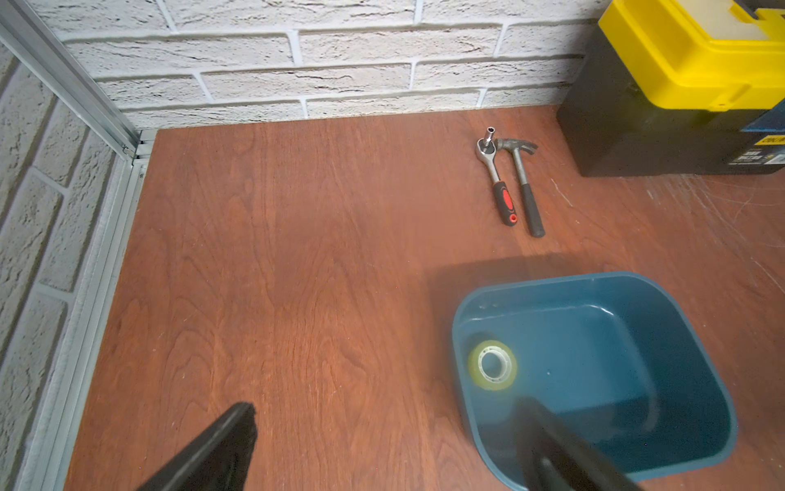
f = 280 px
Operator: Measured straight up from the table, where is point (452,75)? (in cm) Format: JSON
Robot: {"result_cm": 4.4}
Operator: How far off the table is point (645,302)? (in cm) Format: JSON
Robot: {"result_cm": 4.8}
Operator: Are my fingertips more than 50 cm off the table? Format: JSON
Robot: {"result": false}
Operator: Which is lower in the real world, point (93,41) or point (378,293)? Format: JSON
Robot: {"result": "point (378,293)"}
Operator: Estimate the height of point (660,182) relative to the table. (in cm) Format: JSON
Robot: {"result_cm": 0.0}
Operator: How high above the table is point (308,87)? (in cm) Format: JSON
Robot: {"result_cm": 3.7}
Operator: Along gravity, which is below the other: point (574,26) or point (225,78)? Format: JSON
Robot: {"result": "point (225,78)"}
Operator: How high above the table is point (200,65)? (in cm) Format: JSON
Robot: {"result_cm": 7.7}
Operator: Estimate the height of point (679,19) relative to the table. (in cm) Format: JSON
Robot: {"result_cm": 18.6}
